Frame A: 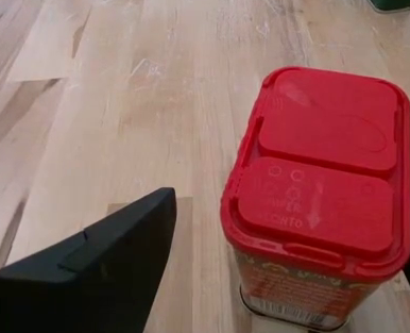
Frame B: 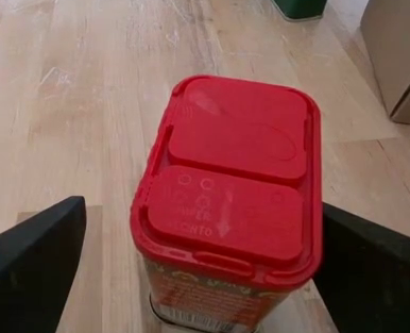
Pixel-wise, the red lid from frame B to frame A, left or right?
right

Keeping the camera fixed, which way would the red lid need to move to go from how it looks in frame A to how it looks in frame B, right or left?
left

